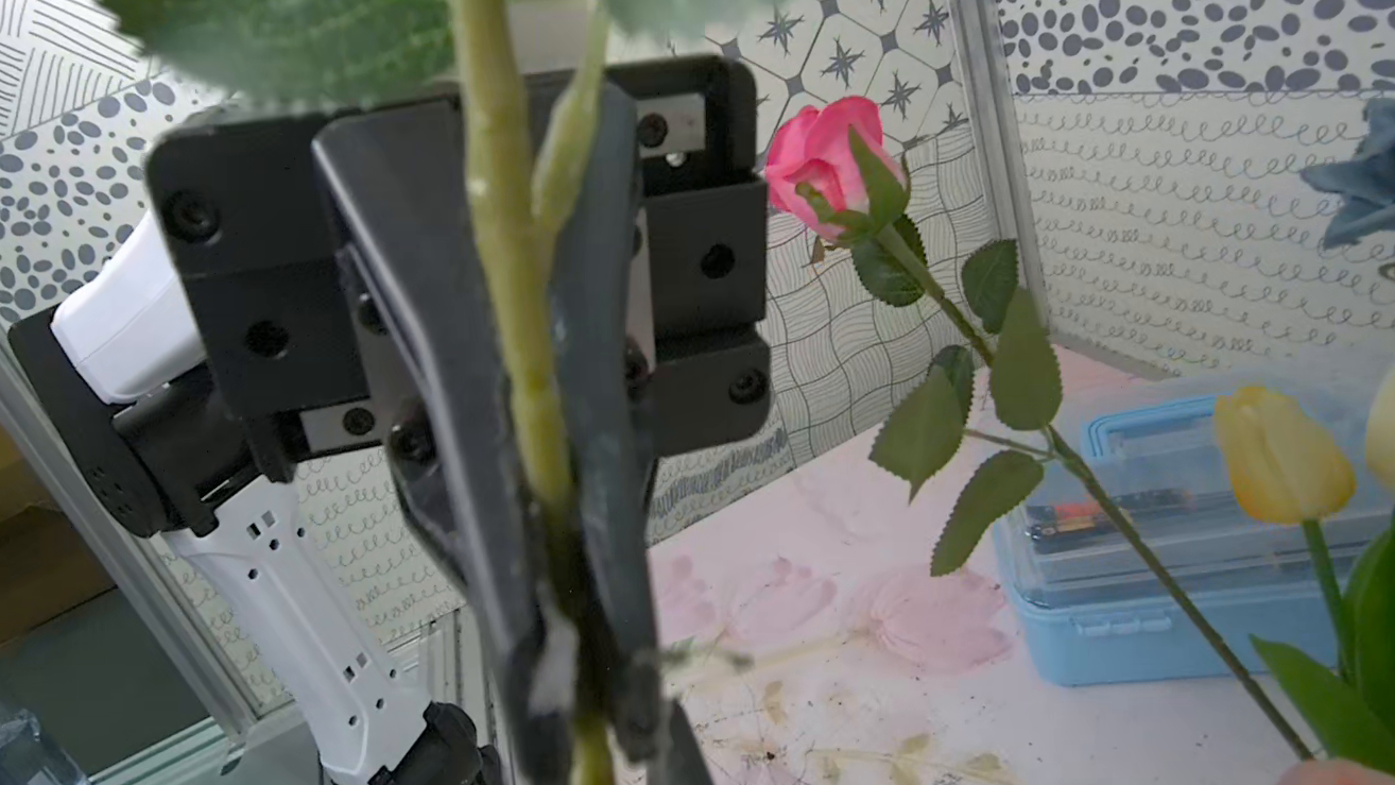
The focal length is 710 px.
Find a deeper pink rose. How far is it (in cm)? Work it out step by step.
Location: (807, 151)
Endpoints: (792, 118), (868, 204)
Span in the image = sqrt((868 - 792)**2 + (204 - 118)**2) = 115 px
Physical span ~ 4.8 cm
Distance from the camera = focal length * physical span / span in the image = 710 * 4.8 / 115 = 29.6 cm
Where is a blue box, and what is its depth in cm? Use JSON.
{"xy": [1104, 625], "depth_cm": 45.3}
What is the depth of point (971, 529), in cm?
28.7
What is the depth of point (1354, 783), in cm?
15.0
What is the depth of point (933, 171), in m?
0.824
